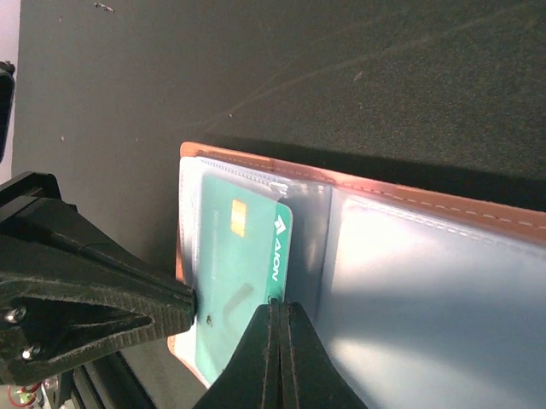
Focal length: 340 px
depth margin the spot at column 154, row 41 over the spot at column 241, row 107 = 50 millimetres
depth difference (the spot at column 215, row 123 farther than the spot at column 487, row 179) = 71 millimetres
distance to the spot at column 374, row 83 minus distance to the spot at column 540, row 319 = 28 millimetres
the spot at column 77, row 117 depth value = 279 millimetres
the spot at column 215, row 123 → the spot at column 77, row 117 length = 195 millimetres
